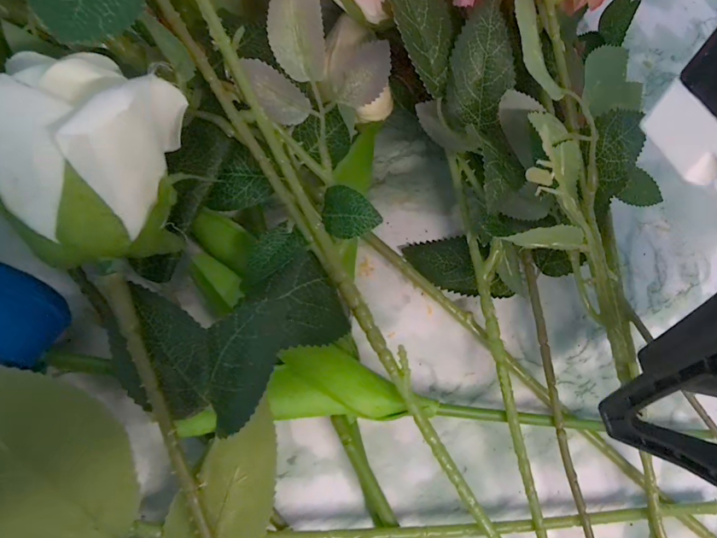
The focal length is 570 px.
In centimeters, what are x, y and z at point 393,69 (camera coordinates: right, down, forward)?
(1.7, -8.0, 25.0)

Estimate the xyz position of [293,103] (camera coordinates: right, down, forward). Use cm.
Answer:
(-2.1, -5.8, 23.1)

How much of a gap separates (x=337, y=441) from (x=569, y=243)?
119 mm

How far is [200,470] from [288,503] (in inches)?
1.51

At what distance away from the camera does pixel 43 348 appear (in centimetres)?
21.1

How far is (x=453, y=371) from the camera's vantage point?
10.17 inches

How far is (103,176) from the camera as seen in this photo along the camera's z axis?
7.78 inches

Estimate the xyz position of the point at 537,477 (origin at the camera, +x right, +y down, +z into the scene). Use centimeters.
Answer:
(8.3, 9.1, 25.3)

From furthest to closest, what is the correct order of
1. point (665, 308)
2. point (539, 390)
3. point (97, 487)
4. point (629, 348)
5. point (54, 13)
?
point (665, 308) > point (539, 390) > point (629, 348) > point (97, 487) > point (54, 13)

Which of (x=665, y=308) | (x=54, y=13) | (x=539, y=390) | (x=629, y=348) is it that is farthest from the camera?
(x=665, y=308)

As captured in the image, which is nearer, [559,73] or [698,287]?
[559,73]

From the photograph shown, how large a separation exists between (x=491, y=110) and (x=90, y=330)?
6.41 inches

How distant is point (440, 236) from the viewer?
275mm

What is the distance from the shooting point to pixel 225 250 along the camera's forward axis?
241 millimetres

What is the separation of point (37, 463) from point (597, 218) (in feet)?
0.69

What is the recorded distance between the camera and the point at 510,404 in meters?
0.24

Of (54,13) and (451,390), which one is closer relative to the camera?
(54,13)

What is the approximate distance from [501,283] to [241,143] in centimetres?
12.2

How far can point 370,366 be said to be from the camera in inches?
9.93

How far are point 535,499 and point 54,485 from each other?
0.556 feet

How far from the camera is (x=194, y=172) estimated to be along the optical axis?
0.23m

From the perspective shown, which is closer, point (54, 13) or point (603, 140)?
point (54, 13)

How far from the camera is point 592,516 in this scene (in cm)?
24.4
